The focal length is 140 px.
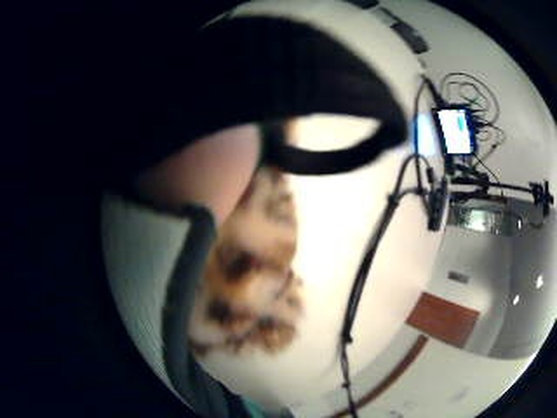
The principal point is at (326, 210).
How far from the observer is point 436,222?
0.221 metres
